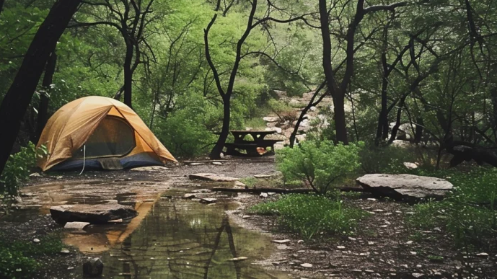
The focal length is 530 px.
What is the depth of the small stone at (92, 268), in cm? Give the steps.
Edges: (82, 267), (103, 267)
True size ≈ 20.4 cm
Size in pixels = 103 - 82 = 21 px
Distance from the camera = focal length × true size / size in pixels = 530 × 20.4 / 21 = 514.9 cm
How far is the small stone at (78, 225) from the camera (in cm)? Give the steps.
Edges: (65, 224), (88, 225)
True size ≈ 32.4 cm
Size in pixels = √((88 - 65)² + (225 - 224)²) = 23 px
Distance from the camera = focal length × true size / size in pixels = 530 × 32.4 / 23 = 746.6 cm
